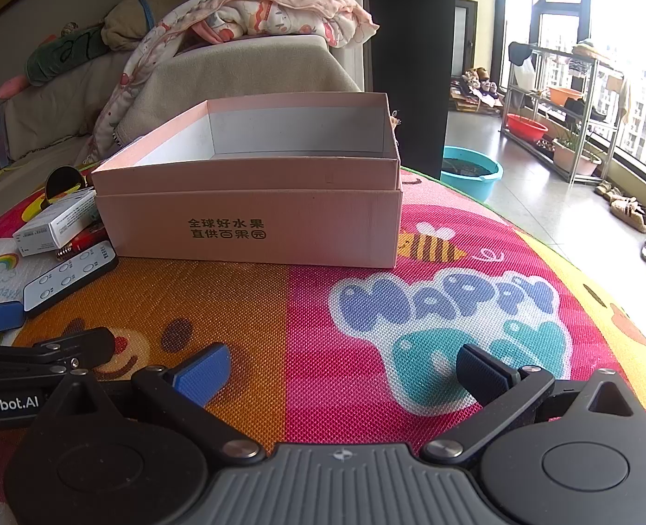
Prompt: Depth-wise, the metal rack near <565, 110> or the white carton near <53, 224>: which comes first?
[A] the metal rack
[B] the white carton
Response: [B] the white carton

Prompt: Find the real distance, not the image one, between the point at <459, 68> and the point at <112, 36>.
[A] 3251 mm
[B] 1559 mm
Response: [A] 3251 mm

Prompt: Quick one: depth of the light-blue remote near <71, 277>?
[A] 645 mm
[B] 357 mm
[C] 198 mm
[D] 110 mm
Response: [C] 198 mm

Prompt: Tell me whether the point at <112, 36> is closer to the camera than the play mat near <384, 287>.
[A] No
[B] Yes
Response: [A] No

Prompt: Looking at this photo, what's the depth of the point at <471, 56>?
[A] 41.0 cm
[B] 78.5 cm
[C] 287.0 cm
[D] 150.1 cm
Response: [C] 287.0 cm

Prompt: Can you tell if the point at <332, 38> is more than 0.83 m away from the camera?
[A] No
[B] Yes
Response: [A] No

